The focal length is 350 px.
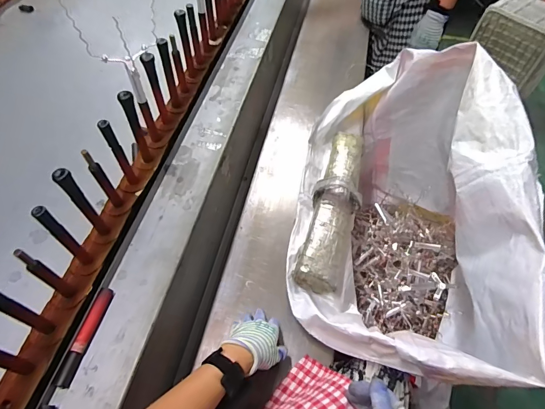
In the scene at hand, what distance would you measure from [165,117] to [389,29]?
938 mm

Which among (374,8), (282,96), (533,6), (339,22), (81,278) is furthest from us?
(533,6)

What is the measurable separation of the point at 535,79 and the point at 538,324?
190.0 cm

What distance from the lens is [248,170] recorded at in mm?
876

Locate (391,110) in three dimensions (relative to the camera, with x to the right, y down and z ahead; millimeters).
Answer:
(331, -261, 960)

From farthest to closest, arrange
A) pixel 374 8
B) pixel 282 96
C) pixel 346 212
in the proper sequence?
1. pixel 374 8
2. pixel 282 96
3. pixel 346 212

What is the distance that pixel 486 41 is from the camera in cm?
182.0

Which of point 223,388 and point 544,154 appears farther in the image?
point 544,154

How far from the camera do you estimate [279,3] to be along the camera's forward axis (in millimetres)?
1013

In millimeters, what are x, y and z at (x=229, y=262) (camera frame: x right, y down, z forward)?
(-92, 123, 737)

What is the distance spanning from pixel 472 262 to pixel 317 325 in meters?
0.340

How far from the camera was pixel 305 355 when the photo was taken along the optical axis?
0.634 m

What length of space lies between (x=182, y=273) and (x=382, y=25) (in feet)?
3.736

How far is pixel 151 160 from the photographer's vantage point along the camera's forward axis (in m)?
0.633

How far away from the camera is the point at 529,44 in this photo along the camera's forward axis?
1675 mm

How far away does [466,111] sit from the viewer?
0.756 meters

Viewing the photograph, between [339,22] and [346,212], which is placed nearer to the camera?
[346,212]

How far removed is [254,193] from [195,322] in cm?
32.2

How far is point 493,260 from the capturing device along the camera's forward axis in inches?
25.22

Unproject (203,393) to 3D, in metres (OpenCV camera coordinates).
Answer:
(-0.086, 0.234, 0.430)

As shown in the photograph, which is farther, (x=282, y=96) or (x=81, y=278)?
(x=282, y=96)

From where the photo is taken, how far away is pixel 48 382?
0.438 metres

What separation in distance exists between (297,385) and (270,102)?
74.6cm
